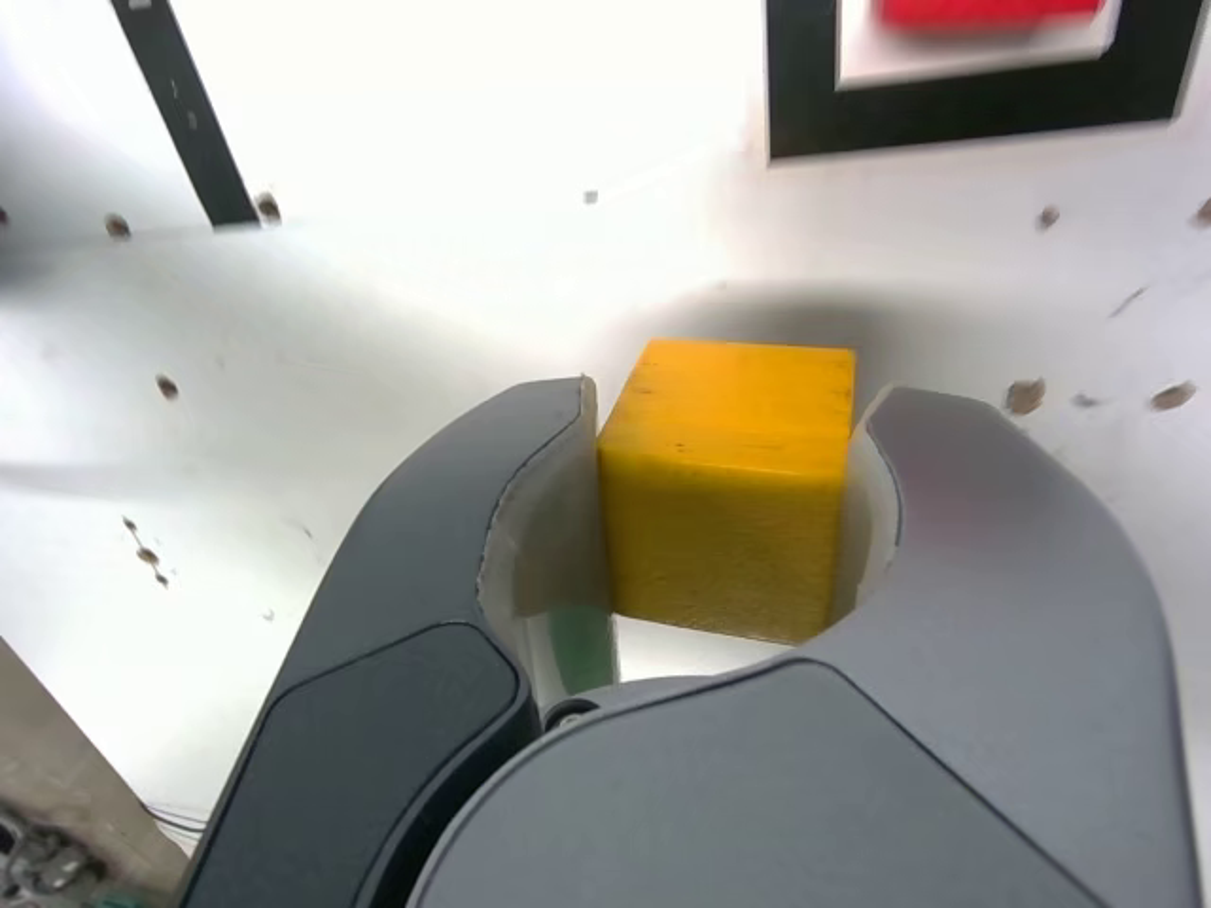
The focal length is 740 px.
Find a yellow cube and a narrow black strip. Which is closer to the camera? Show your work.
Yellow cube: pixel (725, 436), depth ~ 11.9 cm
Narrow black strip: pixel (216, 159), depth ~ 24.0 cm
Comparison: 11.9 < 24.0
Answer: yellow cube
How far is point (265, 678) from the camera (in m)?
0.415
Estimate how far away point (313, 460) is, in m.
0.309
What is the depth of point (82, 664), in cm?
45.3
